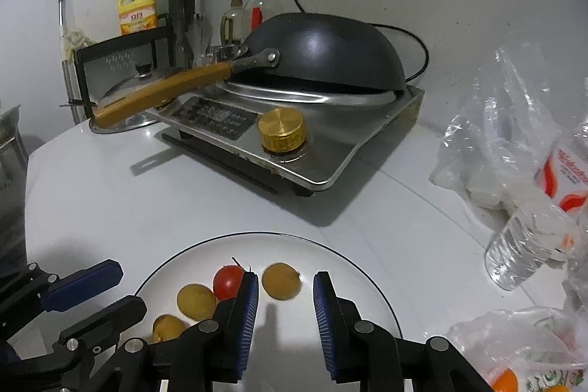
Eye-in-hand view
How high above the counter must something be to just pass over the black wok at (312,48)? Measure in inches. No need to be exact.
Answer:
7
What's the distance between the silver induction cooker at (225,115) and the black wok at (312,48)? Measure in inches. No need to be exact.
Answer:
6
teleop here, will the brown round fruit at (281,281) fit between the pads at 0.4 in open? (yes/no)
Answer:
No.
